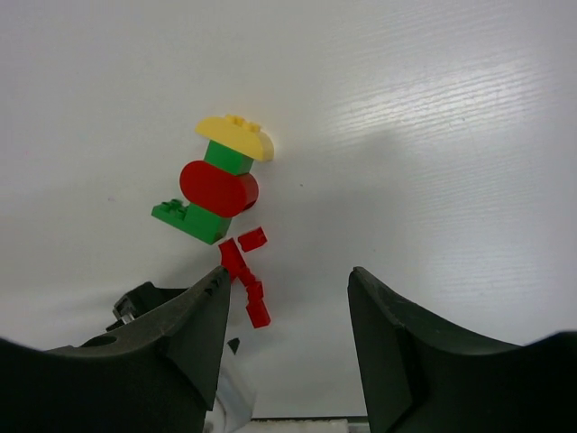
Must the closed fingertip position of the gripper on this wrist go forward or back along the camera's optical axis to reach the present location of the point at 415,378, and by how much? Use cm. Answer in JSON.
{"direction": "back", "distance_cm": 7.9}

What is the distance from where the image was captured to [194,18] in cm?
30.1

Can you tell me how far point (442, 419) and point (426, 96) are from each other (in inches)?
10.27

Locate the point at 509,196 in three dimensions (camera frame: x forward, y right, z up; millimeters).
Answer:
(276, 171, 18)

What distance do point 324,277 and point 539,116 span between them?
212 millimetres

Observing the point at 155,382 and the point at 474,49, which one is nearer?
the point at 155,382

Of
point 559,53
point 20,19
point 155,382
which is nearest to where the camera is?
point 155,382

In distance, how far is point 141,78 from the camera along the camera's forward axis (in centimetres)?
32.3

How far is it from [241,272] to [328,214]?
10.0 centimetres

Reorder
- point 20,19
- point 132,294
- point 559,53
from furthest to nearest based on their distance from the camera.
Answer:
point 20,19 → point 559,53 → point 132,294

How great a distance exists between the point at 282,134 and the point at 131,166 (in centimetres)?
15.6

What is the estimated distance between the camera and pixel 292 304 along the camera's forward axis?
0.34 metres

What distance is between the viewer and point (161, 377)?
6.9cm

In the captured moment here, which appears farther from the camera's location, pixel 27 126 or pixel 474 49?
pixel 27 126

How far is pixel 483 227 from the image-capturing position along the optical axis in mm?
286

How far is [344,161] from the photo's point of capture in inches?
11.77

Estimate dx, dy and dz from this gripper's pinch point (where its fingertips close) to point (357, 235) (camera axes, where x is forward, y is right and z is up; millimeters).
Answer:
(162, 58, 8)

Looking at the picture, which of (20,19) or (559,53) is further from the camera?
(20,19)

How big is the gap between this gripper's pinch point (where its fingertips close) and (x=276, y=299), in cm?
20.1

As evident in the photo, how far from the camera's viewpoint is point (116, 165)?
349 millimetres

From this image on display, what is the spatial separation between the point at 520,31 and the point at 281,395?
38.0 cm

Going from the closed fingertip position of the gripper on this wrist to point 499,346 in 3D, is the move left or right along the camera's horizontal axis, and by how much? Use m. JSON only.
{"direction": "right", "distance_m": 0.040}

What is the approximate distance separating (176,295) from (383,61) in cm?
24.4

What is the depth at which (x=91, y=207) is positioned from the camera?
14.43 inches

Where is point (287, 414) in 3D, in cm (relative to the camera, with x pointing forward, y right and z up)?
(36.9, -0.6, -20.5)

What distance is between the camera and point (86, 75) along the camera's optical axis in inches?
13.18

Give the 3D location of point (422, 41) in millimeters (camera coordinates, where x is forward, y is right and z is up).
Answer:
(266, 98, 135)
